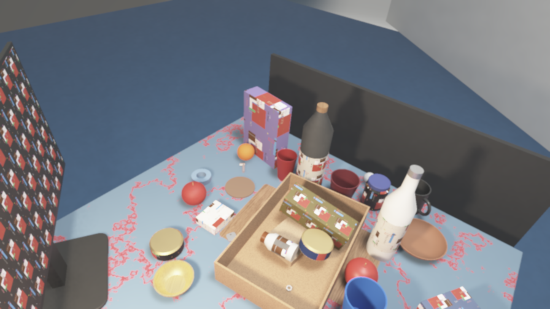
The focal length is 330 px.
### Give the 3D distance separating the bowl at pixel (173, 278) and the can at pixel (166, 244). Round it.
0.09 metres

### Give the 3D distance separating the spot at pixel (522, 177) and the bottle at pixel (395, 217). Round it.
0.51 metres

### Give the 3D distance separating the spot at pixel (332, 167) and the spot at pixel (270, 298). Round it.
0.58 metres

